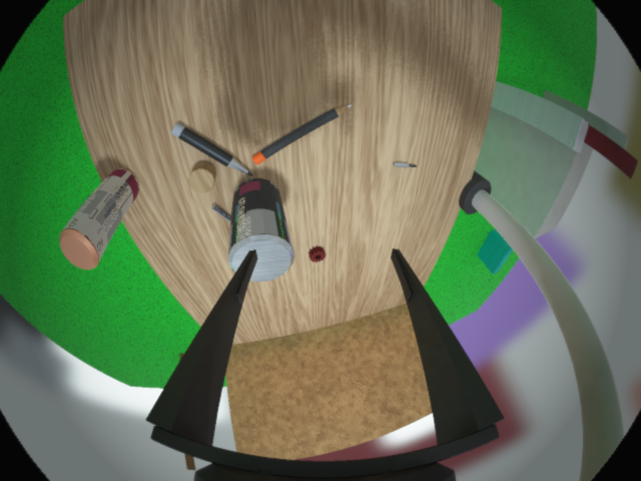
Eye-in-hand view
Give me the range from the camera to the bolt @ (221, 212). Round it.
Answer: The depth is 29 cm.
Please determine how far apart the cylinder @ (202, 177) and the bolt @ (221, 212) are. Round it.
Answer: I'd say 7 cm.
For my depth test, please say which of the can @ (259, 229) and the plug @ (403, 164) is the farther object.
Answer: The plug is farther.
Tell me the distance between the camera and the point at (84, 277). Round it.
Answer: Depth: 113 cm.
